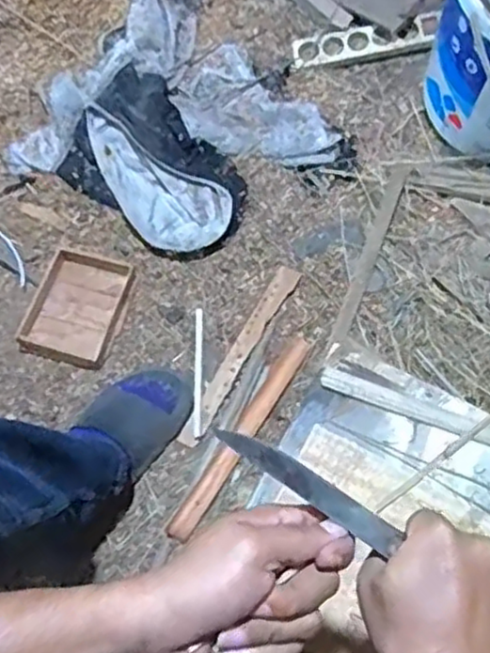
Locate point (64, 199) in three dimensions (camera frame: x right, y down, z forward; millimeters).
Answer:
(-270, -191, 1107)

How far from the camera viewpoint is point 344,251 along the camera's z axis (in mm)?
1023

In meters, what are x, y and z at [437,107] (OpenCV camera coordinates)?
(0.320, -0.359, 1.104)

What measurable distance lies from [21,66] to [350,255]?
0.65 meters

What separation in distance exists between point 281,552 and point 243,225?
30.31 inches

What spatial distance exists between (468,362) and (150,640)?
702mm

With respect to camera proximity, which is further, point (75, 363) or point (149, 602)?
point (75, 363)

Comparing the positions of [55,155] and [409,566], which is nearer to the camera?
[409,566]

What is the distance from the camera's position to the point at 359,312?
3.177 feet

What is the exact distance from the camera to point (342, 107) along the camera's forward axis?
119.2 cm

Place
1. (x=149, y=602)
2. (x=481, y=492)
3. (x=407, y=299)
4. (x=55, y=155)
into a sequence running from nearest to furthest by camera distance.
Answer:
(x=149, y=602), (x=481, y=492), (x=407, y=299), (x=55, y=155)

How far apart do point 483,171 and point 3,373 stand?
809 mm

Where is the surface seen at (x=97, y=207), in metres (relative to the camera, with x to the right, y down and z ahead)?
(-0.219, -0.180, 1.095)

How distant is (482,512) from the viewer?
0.65 meters

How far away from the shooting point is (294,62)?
1238 mm

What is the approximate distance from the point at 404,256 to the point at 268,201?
229 millimetres

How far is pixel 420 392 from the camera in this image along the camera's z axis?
72.1 cm

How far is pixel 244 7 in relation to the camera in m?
1.28

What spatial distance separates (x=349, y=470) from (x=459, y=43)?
2.146 ft

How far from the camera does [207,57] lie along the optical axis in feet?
3.91

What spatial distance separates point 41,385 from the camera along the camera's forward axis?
3.301ft

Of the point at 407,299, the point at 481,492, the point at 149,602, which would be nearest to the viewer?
the point at 149,602
